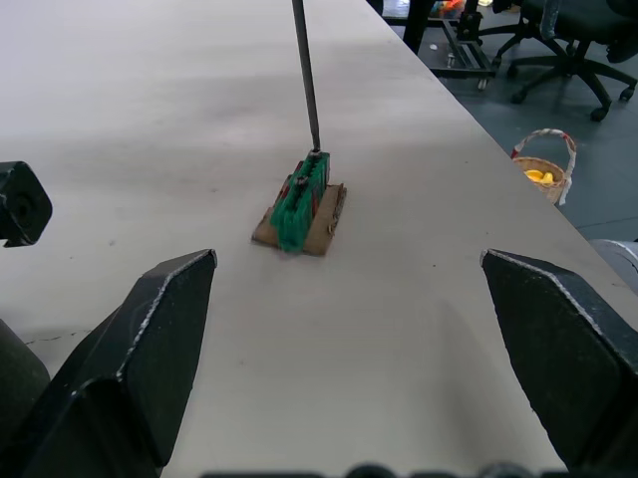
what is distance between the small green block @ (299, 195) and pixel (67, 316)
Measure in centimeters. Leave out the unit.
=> 8.3
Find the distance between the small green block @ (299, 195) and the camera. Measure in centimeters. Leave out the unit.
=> 14.1
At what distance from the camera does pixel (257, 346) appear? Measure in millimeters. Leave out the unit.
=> 111
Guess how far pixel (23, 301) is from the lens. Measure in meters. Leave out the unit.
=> 0.122
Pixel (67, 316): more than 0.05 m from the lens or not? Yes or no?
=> Yes.
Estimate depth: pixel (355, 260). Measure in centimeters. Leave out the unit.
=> 13.6
